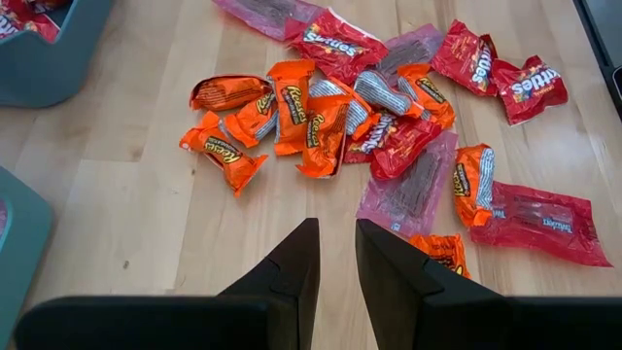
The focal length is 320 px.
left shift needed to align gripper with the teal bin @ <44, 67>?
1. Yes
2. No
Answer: 1. Yes
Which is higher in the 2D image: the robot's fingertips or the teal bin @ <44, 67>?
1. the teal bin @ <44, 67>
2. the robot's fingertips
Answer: 1. the teal bin @ <44, 67>
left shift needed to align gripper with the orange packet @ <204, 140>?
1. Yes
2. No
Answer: 1. Yes
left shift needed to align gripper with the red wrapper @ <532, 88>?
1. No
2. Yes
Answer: 1. No
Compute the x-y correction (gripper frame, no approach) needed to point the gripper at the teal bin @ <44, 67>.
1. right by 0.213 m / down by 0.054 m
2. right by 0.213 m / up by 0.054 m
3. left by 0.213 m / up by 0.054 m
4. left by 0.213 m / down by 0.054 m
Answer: 3. left by 0.213 m / up by 0.054 m
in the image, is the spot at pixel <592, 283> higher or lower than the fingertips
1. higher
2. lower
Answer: 2. lower
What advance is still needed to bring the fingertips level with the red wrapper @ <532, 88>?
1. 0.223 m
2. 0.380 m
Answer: 1. 0.223 m
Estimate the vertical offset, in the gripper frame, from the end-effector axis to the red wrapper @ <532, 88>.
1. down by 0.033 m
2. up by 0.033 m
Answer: 2. up by 0.033 m
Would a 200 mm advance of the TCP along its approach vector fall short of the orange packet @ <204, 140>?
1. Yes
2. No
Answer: 2. No
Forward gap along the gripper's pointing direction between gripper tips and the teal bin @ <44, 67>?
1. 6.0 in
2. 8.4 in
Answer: 1. 6.0 in
